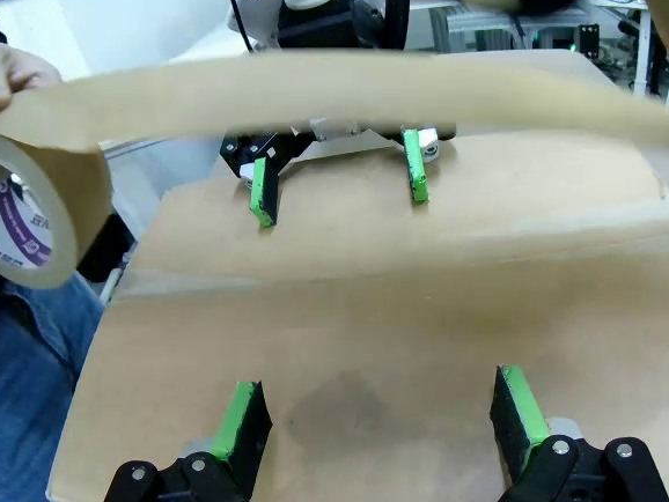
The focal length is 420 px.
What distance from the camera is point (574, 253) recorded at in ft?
0.600

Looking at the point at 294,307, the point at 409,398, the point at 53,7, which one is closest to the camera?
the point at 409,398

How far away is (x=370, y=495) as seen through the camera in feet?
0.419

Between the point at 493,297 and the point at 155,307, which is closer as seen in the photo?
the point at 493,297

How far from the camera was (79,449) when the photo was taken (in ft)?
0.528

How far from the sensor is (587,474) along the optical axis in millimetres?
77

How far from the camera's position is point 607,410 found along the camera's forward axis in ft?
0.402

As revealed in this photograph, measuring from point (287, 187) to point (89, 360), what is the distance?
168mm

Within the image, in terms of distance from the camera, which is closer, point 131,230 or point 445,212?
point 445,212

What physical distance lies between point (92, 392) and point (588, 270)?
256mm

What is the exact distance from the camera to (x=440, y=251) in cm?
20.6

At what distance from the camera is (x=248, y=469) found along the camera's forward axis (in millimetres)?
115

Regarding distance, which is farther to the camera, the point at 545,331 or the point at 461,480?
the point at 545,331

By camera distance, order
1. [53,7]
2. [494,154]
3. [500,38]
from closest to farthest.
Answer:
1. [494,154]
2. [53,7]
3. [500,38]

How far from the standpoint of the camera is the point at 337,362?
0.168 metres

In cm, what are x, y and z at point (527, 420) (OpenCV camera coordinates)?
(5.1, 4.5, 9.8)

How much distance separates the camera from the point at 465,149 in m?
0.268

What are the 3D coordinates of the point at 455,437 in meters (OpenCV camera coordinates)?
(0.042, 0.066, 0.133)

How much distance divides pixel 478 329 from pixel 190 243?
183 mm

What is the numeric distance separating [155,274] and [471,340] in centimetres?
18.8

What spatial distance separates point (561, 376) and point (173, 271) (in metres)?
0.215

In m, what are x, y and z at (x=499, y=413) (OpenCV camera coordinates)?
(0.053, 0.052, 0.121)

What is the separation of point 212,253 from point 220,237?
15mm
